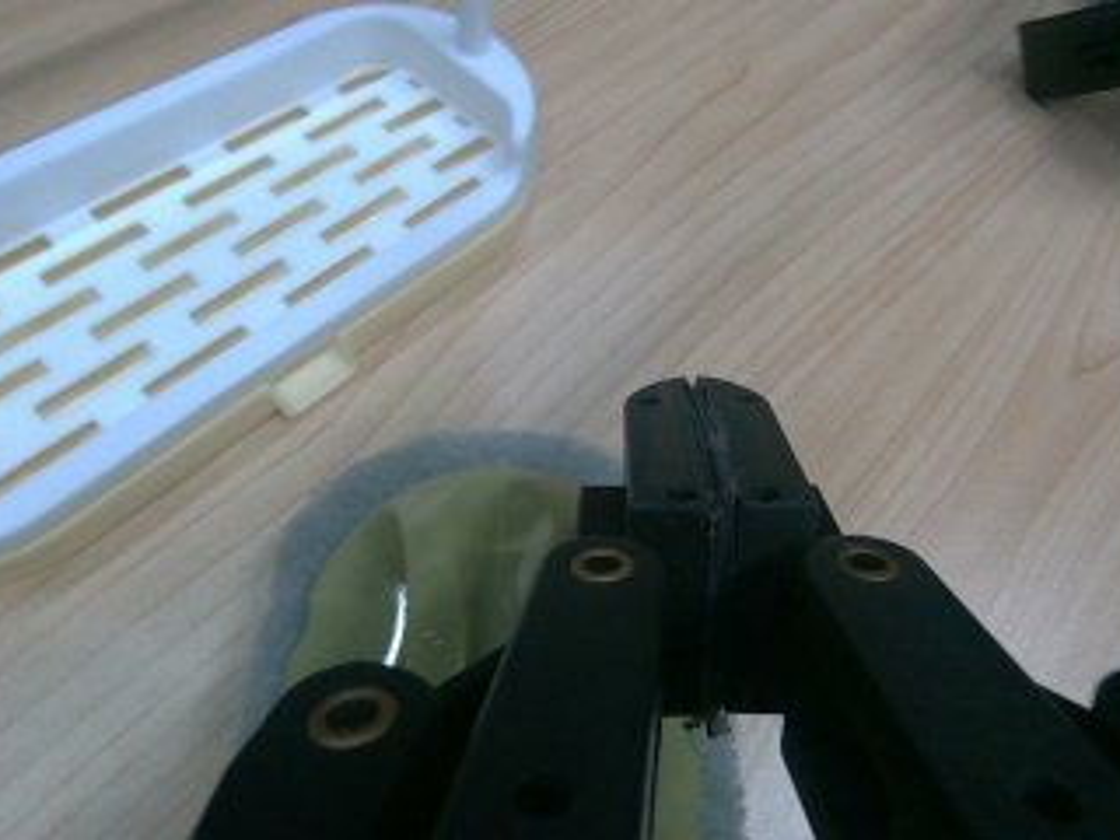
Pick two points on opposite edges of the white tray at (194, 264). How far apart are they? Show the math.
Real span ≈ 7.3 cm
Edges: (107, 110), (246, 424)
Span in pixels = √((246 - 107)² + (424 - 110)²) = 343 px
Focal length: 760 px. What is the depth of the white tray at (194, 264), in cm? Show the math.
Depth = focal length · real span / span in pixels = 760 · 7.3 / 343 = 16.2 cm
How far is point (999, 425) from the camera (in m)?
0.19
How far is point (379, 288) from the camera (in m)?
0.16
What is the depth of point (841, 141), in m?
0.23
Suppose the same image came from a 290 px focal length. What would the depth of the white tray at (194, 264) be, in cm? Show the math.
Depth = focal length · real span / span in pixels = 290 · 7.3 / 343 = 6.2 cm
